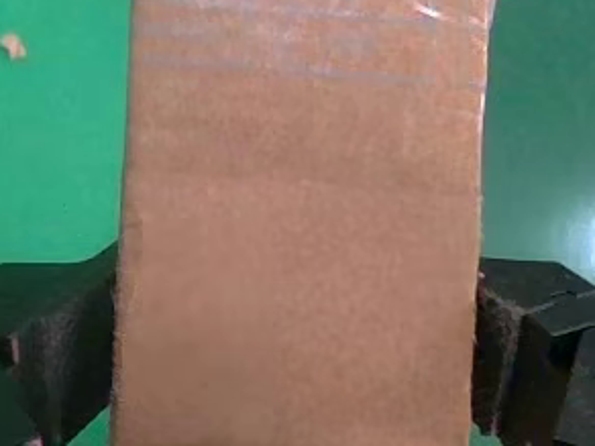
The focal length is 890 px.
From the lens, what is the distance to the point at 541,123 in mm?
680

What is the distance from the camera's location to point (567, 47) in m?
0.69

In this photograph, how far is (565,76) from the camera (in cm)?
69.1

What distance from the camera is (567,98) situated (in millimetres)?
688

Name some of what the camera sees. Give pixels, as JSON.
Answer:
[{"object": "taped box", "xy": [308, 104]}]

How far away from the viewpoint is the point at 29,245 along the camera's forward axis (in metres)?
0.54
